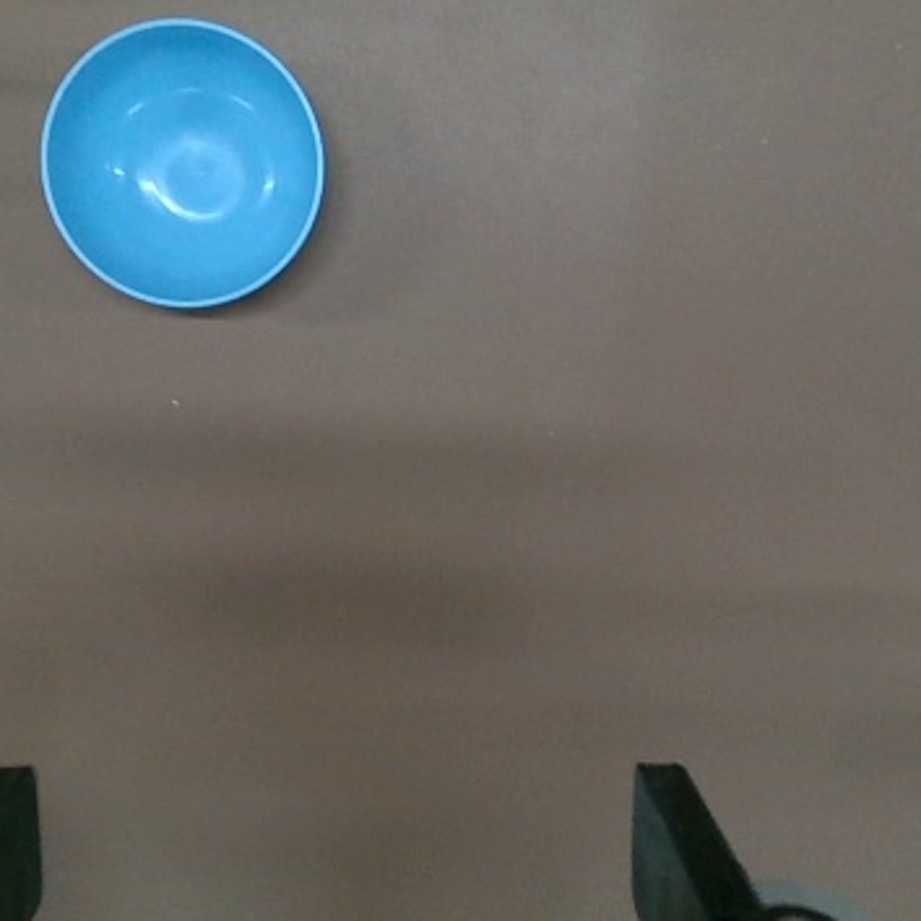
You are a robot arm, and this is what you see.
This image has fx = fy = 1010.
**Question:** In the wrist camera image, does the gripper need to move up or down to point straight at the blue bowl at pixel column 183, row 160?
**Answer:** In this camera frame, the fingers aim at the blue bowl once they move up.

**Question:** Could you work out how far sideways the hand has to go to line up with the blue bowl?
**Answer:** The left-right offset of the blue bowl with respect to the end effector is 10.4 centimetres to the left.

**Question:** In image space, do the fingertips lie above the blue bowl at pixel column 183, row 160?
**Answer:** No.

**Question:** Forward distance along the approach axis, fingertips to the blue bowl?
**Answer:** Projected onto the approach axis, the distance from the fingertips to the blue bowl comes to 36.9 centimetres.

